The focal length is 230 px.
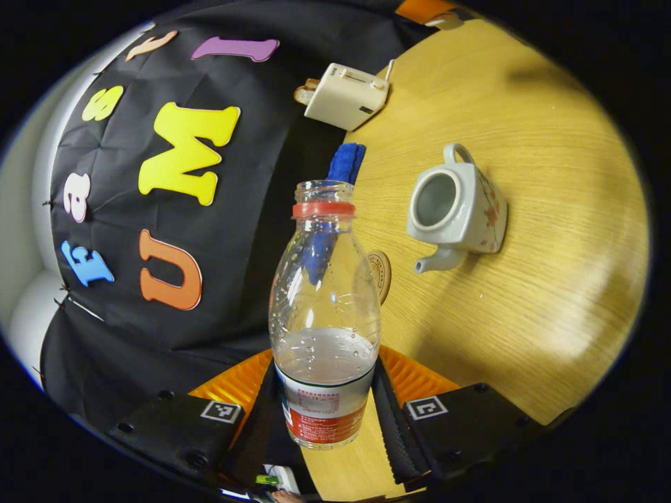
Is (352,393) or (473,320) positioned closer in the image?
(352,393)

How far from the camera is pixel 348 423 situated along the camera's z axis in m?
0.096

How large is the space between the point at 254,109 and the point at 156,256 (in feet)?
2.055

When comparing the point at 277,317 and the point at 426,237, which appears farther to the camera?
the point at 426,237

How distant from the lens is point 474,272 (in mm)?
154

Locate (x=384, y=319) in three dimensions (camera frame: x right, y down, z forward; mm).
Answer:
(60, 92, 252)

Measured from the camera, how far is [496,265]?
0.135m

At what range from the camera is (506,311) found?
0.378 ft

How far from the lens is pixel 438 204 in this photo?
0.148 metres

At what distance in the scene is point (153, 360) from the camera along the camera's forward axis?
0.561 m

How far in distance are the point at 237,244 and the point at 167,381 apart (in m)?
0.684

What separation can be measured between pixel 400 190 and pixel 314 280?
0.813 ft

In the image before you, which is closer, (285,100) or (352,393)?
(352,393)

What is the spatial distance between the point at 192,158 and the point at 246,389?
681mm

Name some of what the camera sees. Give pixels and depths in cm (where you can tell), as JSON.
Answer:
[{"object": "clear water bottle", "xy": [325, 293]}, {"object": "round coaster", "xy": [381, 275], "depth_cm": 28.2}, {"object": "teapot", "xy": [455, 208]}, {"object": "towel", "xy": [345, 162], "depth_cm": 45.9}]

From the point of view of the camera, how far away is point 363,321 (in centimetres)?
9.8

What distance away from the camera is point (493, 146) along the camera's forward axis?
147 millimetres

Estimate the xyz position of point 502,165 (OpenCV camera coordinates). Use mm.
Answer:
(144, -85, 138)
